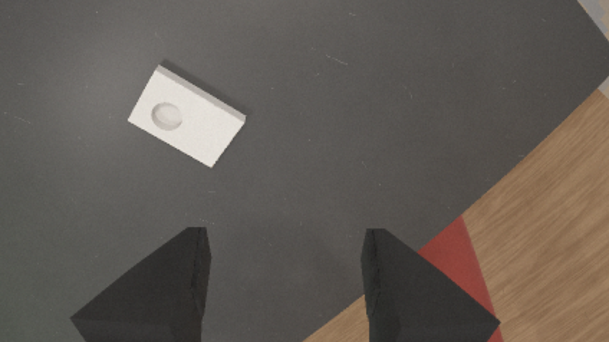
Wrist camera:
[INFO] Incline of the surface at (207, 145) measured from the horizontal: 0°
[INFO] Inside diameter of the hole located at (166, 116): 20 millimetres
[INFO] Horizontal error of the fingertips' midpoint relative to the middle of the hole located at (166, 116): 86 millimetres
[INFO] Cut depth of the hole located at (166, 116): 8 millimetres
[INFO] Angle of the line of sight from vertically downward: 35°
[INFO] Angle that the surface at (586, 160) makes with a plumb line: 0°
